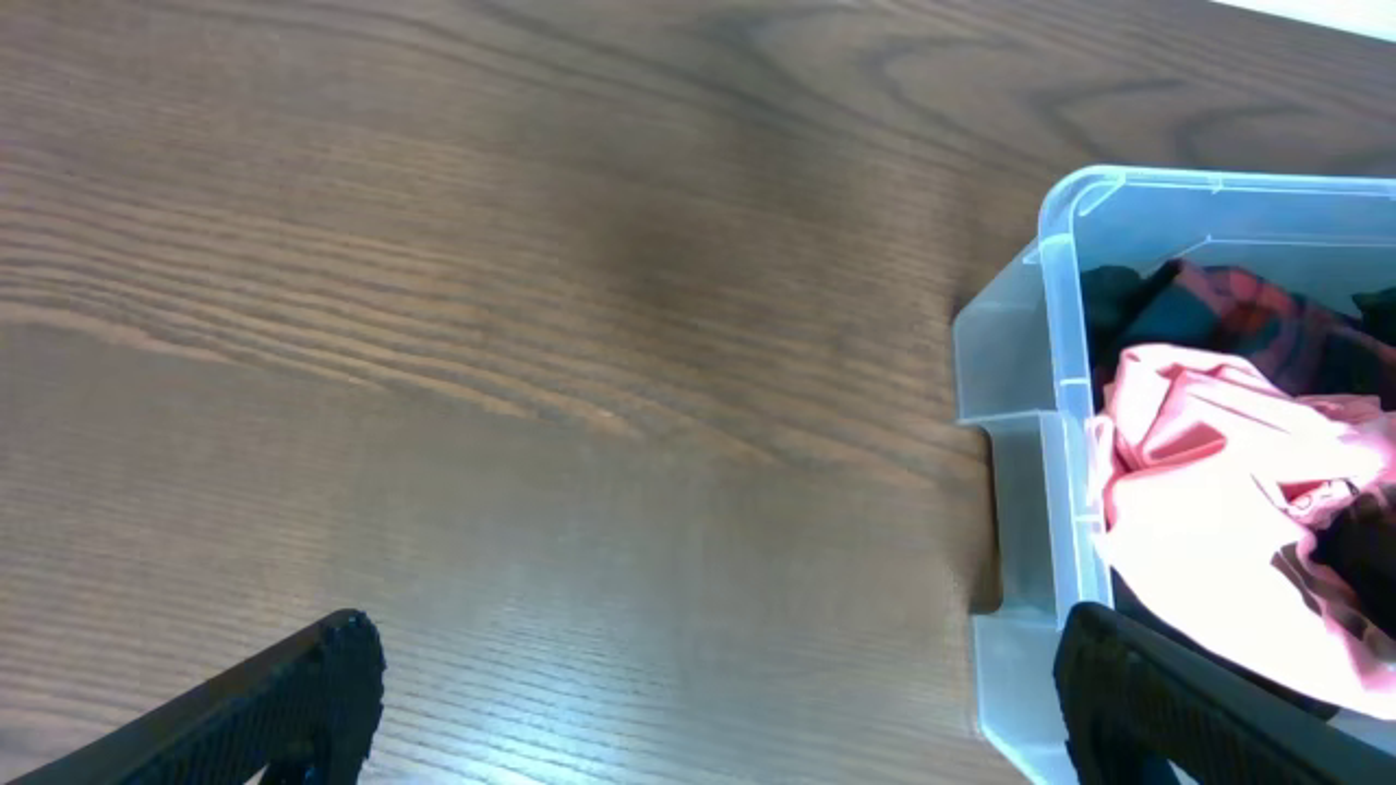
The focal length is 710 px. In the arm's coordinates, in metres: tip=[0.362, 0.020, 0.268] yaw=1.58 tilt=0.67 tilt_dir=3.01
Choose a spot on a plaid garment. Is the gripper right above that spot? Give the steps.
Plaid garment: pixel (1213, 308)
Spot straight below the gripper: (639, 566)
Gap right in the image ≈ 0.244 m
Gap up in the image ≈ 0.115 m
Image right, in the arm's axes = (cos(yaw), sin(yaw)) = (cos(1.58), sin(1.58)) = (-0.009, 1.000)
Image up, in the arm's axes = (-sin(yaw), cos(yaw)) = (-1.000, -0.009)
Move = gap right · image right + gap up · image up = 0.244 · (-0.009, 1.000) + 0.115 · (-1.000, -0.009) = (-0.117, 0.243) m
New position = tip + move = (0.362, 0.020) + (-0.117, 0.243) = (0.245, 0.263) m
Length of the move = √((-0.117)² + 0.243²) = 0.270 m
Lined up (within 0.02 m)? 0.270 ≥ 0.02, so no
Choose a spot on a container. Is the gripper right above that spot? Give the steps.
Container: pixel (1301, 230)
Spot straight below the gripper: (639, 566)
Gap right in the image ≈ 0.282 m
Gap up in the image ≈ 0.148 m
Image right, in the arm's axes = (cos(yaw), sin(yaw)) = (cos(1.58), sin(1.58)) = (-0.009, 1.000)
Image up, in the arm's axes = (-sin(yaw), cos(yaw)) = (-1.000, -0.009)
Move = gap right · image right + gap up · image up = 0.282 · (-0.009, 1.000) + 0.148 · (-1.000, -0.009) = (-0.151, 0.281) m
New position = tip + move = (0.362, 0.020) + (-0.151, 0.281) = (0.211, 0.301) m
Length of the move = √((-0.151)² + 0.281²) = 0.319 m
Lined up (within 0.02 m)? 0.319 ≥ 0.02, so no
